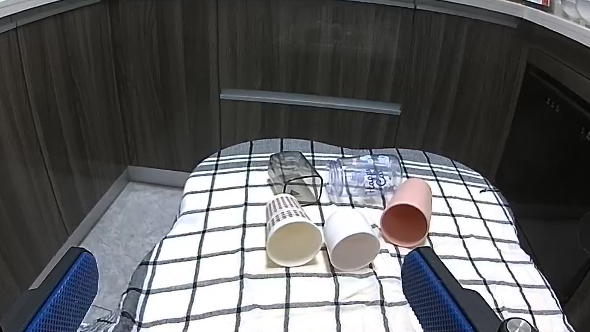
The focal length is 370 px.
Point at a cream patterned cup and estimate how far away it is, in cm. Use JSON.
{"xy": [292, 239], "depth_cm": 46.3}
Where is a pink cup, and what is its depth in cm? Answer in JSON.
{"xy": [405, 221], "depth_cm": 51.1}
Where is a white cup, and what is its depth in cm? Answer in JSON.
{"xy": [351, 245], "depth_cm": 44.8}
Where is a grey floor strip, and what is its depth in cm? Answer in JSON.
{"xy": [134, 218], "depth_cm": 130.0}
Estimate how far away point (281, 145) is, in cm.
78.0
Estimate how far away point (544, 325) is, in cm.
33.4
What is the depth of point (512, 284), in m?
0.410
